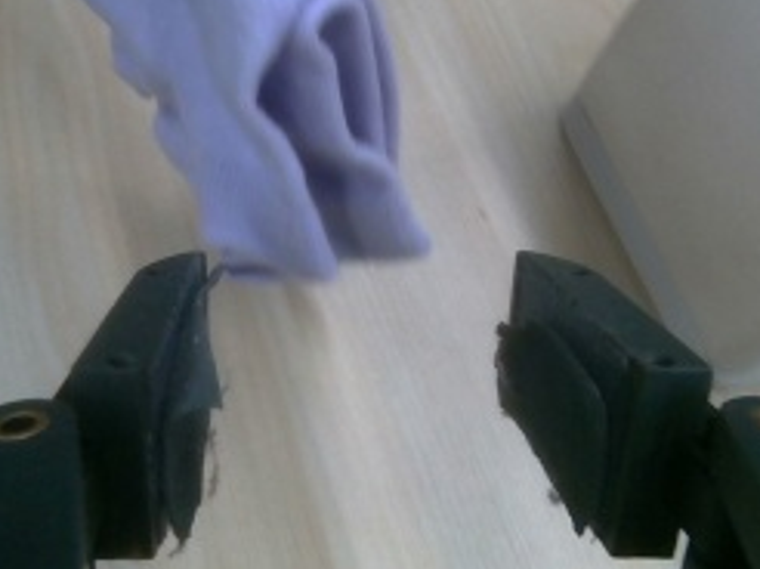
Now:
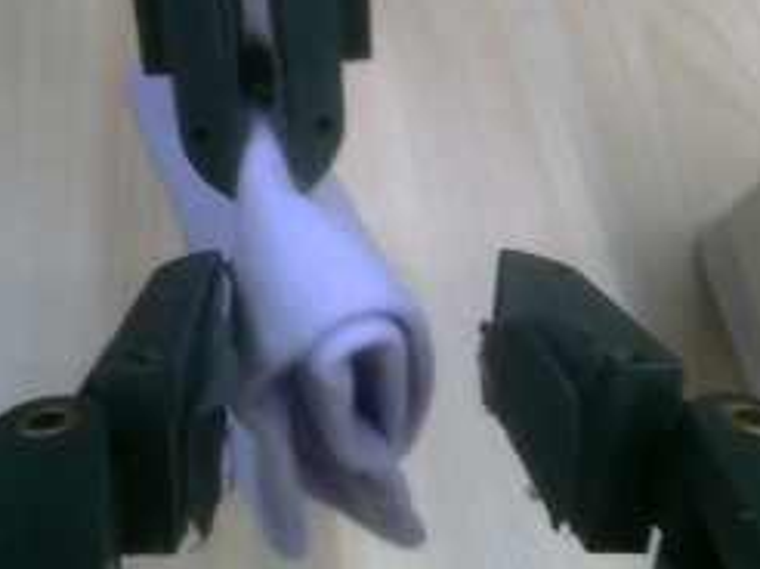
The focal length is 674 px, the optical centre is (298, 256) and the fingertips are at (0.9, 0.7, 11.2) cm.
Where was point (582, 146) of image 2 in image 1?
[447, 47]
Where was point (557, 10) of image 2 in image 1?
out of view
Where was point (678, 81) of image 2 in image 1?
out of view
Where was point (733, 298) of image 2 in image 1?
[602, 173]
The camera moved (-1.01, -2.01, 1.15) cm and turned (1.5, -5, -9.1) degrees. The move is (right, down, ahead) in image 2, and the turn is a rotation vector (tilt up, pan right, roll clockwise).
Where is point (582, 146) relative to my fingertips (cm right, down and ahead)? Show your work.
Match in image 1: (447, 47)
Lens distortion: small
Corrected for the turn = (447, 47) rotated by (-1.5, 5, 9.1) degrees = (539, 92)
Shift in y = 92 − 146 = -54 px
Pixels from centre = 92 − 256 = -164 px
Depth = (focal length × move down − pixels from centre × move ahead) ÷ shift = (674 × (-2.01) − (-164) × 1.15) ÷ (-54) = (-1354.74 − (-188.6)) ÷ (-54) = -1166.14 ÷ (-54) = 21.6 cm
Right of the camera = (x − centre x) × depth ÷ focal length = (582 − 298) × 21.6 ÷ 674 = 9.1 cm
Down from the camera = (y − centre y) × depth ÷ focal length = (146 − 256) × 21.6 ÷ 674 = -3.5 cm
Offset = (right, down, depth) − fingertips = (9.1, -3.5, 21.6) − (0.9, 0.7, 11.2) = (8.2, -4.2, 10.4) cm
Would closing now pinch that exact spot? no
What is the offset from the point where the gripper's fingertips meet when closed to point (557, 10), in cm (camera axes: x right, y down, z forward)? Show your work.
Match in image 1: out of view, so can't triangulate
Depth ≈ 24.6 cm
Right of the camera = (x − centre x) × depth ÷ focal length = (557 − 298) × 24.6 ÷ 674 = 9.5 cm
Down from the camera = (y − centre y) × depth ÷ focal length = (10 − 256) × 24.6 ÷ 674 = -9.0 cm
Offset = (right, down, depth) − fingertips = (9.5, -9.0, 24.6) − (0.9, 0.7, 11.2) = (8.6, -9.7, 13.4) cm
Would closing now pinch that exact spot? no
